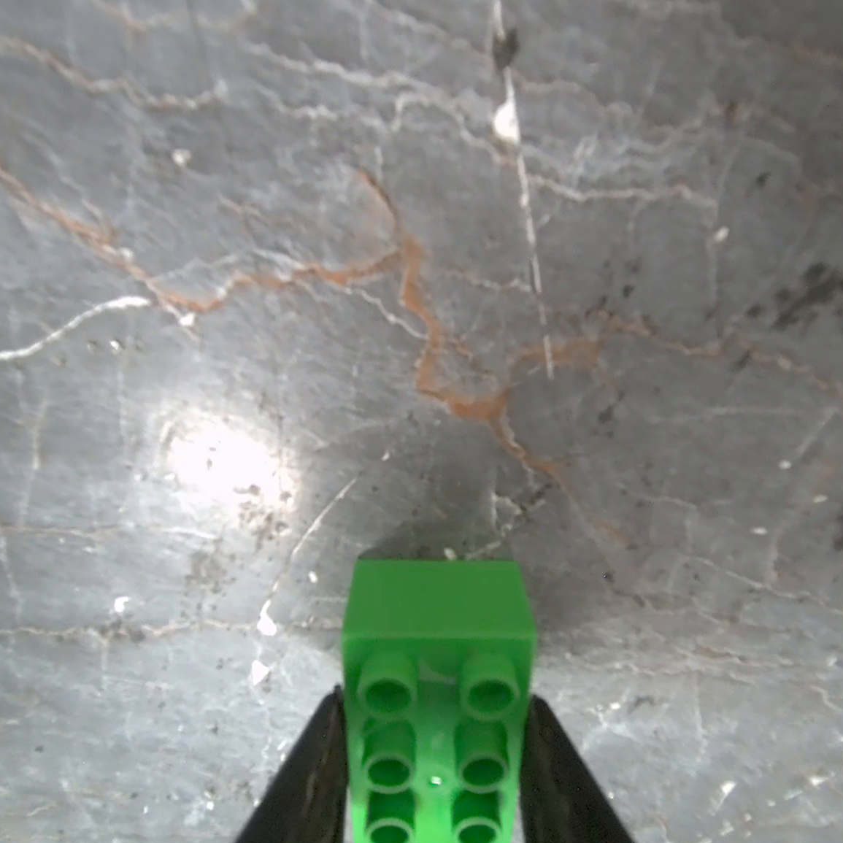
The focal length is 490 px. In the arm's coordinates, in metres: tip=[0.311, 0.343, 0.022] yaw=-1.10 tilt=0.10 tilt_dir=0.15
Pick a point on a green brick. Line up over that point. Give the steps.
Green brick: pixel (440, 625)
Going straight down, the gripper lands at: (444, 720)
Error right in the picture ≈ -0.001 m
Error up in the picture ≈ 0.026 m
Picture right, in the arm's axes = (cos(yaw), sin(yaw)) = (cos(-1.10), sin(-1.10)) = (0.454, -0.891)
Picture up, in the arm's axes = (-sin(yaw), cos(yaw)) = (0.891, 0.454)
Move = error right × picture right + error up × picture up = -0.001 × (0.454, -0.891) + 0.026 × (0.891, 0.454) = (0.023, 0.013) m
Target = tip + move = (0.311, 0.343) + (0.023, 0.013) = (0.334, 0.356) m
Distance to move = √(0.023² + 0.013²) = 0.026 m
Lined up before the move (within 0.02 m)? 0.026 ≥ 0.02, so no
